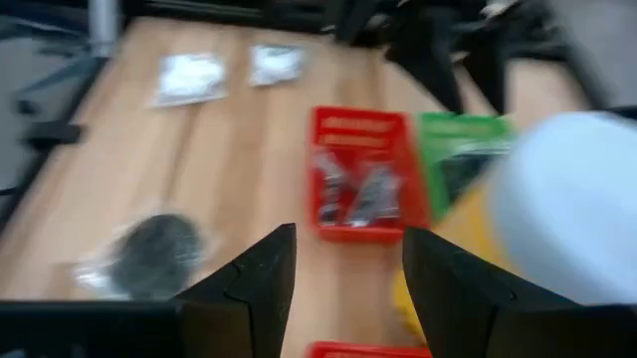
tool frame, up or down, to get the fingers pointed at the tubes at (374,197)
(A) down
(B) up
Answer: (A)
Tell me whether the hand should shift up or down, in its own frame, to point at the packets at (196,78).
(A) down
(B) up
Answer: (B)
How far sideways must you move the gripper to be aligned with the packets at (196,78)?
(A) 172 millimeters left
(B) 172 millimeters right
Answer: (A)
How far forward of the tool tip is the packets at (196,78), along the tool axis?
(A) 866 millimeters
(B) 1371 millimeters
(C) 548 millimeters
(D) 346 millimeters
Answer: (D)
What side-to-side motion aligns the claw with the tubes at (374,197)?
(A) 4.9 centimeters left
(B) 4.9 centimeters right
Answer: (B)
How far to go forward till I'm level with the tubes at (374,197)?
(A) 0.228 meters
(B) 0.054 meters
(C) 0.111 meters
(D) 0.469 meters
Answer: (A)
